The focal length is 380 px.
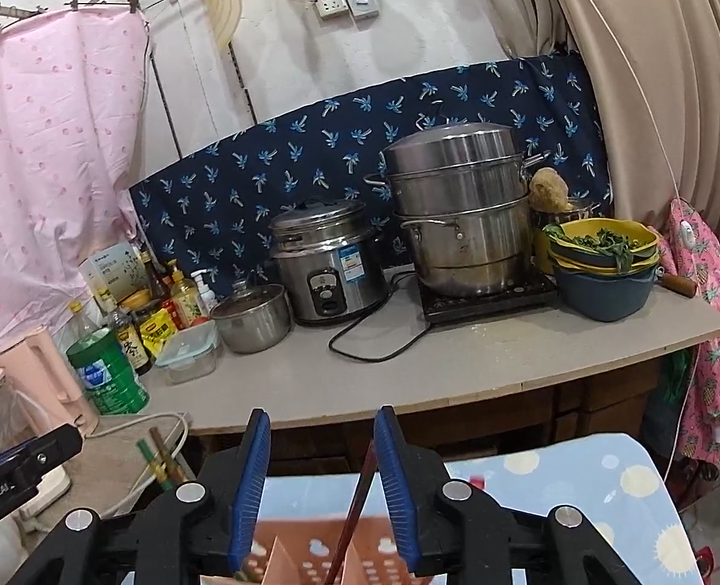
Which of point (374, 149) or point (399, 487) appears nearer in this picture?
point (399, 487)

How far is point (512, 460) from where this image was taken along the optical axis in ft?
1.372

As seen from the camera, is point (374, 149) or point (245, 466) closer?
point (245, 466)

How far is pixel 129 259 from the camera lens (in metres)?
1.043

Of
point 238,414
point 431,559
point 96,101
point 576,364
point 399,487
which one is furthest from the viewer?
point 96,101

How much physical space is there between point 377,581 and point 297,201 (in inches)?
37.30

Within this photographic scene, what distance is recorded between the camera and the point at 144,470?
0.458 meters

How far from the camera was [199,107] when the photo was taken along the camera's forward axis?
1048 mm

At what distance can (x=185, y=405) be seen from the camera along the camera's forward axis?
674mm

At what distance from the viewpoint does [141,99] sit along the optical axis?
3.303 feet

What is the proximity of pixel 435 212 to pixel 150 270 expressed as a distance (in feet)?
2.616

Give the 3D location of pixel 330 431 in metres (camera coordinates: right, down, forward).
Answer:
(-0.054, 0.268, 0.700)

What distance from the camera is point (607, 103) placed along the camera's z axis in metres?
0.732

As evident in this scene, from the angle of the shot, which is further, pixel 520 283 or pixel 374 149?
pixel 374 149

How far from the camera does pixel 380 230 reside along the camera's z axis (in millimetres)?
1060

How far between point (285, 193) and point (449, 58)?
2.134 ft

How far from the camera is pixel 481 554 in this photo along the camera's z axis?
2.19 inches

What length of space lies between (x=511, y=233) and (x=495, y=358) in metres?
0.242

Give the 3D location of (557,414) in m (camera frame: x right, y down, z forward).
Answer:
(0.415, 0.239, 0.680)

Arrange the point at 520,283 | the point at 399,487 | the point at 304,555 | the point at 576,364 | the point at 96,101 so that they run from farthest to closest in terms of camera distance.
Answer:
the point at 96,101, the point at 520,283, the point at 576,364, the point at 304,555, the point at 399,487

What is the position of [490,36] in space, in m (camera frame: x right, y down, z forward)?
(0.421, -0.793, 0.926)

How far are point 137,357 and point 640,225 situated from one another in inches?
48.05

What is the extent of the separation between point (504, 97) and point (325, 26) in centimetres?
56.3
